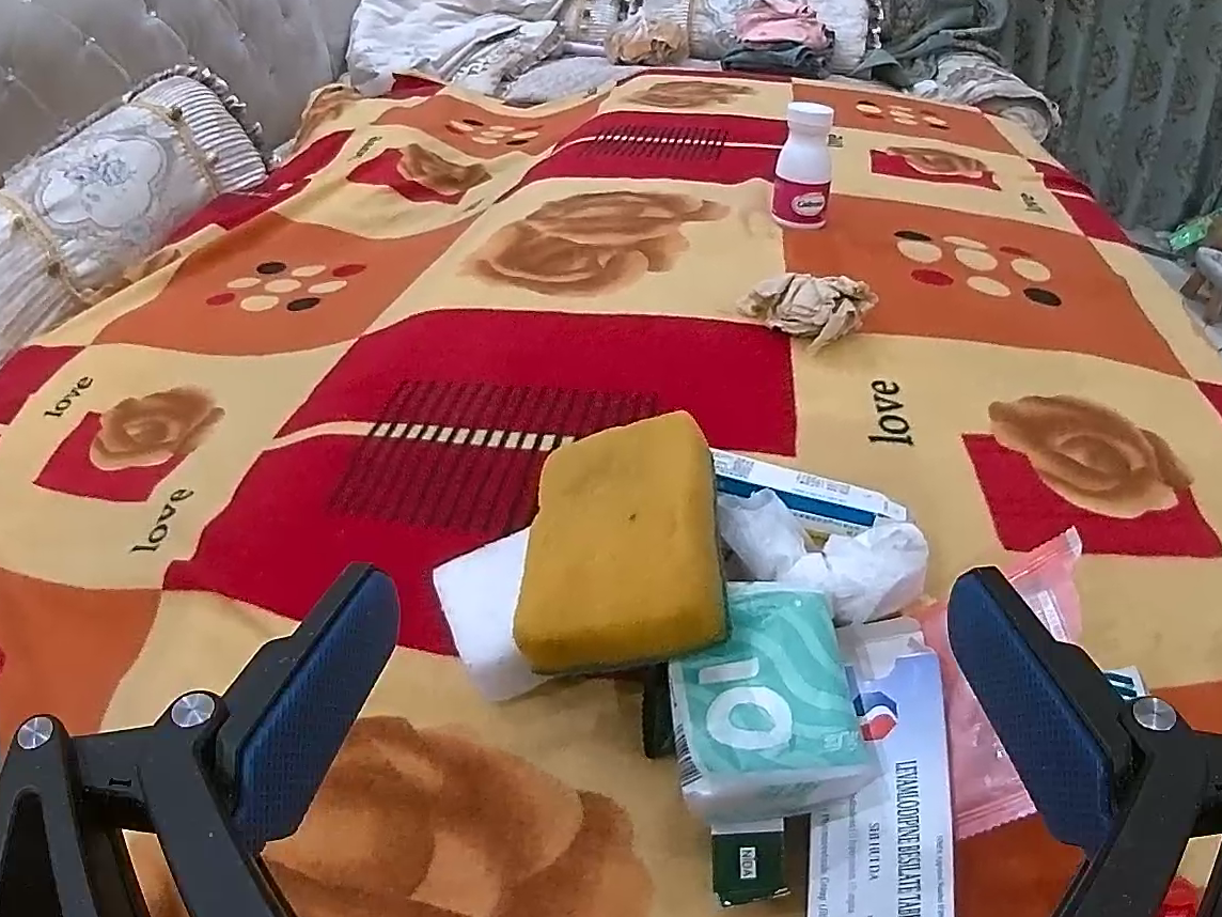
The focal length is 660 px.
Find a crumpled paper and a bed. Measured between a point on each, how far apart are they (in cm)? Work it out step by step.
Crumpled paper: at (807, 306), depth: about 40.1 cm
Bed: at (1058, 359), depth: about 41.0 cm
Difference across the image: about 19.2 cm
Depth difference = 41.0 - 40.1 = 0.9 cm
Straight-line distance = sqrt(difference across the image^2 + depth difference^2) = sqrt(19.2^2 + 0.9^2) = 19.2 cm
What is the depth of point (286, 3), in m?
1.06
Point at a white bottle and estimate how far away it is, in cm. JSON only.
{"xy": [803, 167], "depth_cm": 52.0}
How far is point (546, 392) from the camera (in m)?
0.37
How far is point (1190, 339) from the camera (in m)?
0.45
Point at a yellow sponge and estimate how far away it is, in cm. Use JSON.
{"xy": [625, 557], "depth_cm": 19.4}
